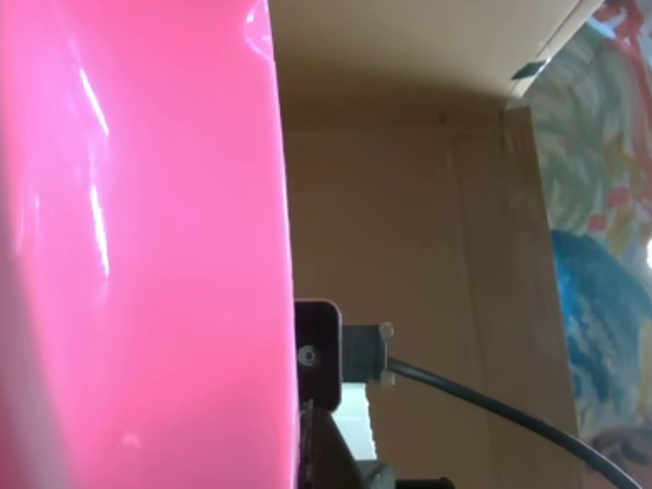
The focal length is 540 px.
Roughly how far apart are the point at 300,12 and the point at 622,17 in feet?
8.66

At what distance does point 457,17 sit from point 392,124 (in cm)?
26.1

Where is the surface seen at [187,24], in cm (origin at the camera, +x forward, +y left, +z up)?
(6.7, 1.8, 2.8)

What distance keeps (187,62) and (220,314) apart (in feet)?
0.11

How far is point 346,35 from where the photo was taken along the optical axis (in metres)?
0.69

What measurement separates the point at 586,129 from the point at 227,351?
2841mm

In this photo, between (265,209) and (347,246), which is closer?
(265,209)

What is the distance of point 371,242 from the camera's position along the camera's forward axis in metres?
0.88

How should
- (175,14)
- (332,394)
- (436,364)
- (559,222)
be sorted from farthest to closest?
(559,222) > (436,364) > (332,394) > (175,14)

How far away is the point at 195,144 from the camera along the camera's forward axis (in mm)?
71

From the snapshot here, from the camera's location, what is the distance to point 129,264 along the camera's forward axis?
6.6 centimetres

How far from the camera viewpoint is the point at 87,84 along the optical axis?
62 mm

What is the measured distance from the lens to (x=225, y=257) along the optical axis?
7.2 centimetres

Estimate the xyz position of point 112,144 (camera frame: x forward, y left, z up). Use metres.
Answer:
(0.065, 0.026, 0.012)

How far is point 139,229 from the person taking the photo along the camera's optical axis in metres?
0.07

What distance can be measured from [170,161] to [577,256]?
273.1cm

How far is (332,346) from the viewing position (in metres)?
0.20

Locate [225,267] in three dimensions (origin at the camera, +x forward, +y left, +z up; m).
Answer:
(0.072, 0.013, -0.003)

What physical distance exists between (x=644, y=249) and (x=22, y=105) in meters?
2.89

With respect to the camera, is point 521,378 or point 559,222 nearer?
point 521,378

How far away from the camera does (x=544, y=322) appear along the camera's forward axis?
2.870ft

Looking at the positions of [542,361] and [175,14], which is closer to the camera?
[175,14]

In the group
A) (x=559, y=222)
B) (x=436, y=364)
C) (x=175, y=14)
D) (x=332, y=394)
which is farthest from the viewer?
(x=559, y=222)
